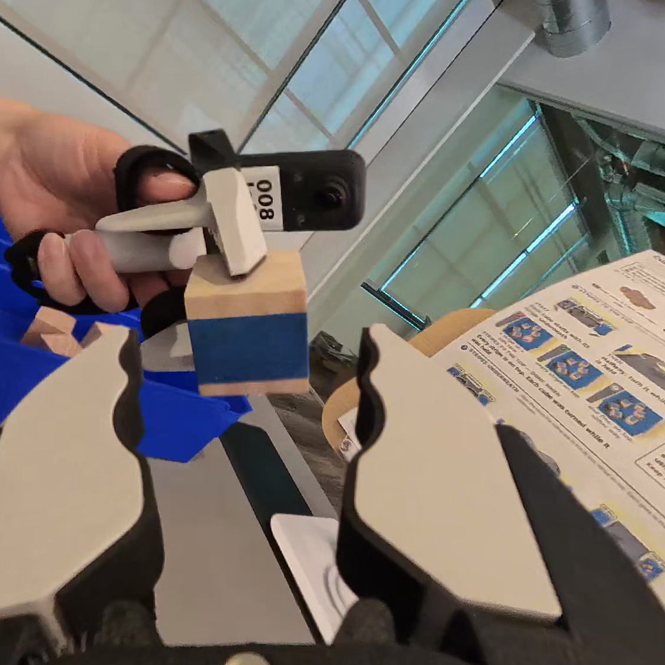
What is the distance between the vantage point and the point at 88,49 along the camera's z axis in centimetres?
231.6

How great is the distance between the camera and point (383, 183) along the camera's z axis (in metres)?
3.594

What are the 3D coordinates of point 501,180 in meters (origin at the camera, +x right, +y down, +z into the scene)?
(1.501, -1.405, 4.811)

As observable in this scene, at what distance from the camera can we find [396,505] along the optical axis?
7.7 cm

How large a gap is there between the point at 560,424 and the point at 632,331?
13.5cm

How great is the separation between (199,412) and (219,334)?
0.326 m

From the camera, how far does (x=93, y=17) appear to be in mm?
2253

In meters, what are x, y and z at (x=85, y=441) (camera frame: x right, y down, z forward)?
(-0.046, 0.020, 0.080)

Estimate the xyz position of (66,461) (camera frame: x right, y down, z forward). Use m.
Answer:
(-0.047, 0.023, 0.075)

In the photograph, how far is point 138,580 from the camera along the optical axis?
68 mm

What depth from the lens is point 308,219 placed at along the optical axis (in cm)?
29.4

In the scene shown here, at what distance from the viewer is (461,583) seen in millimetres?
66

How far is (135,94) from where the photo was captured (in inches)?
100.82

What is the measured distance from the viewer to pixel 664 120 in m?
2.825
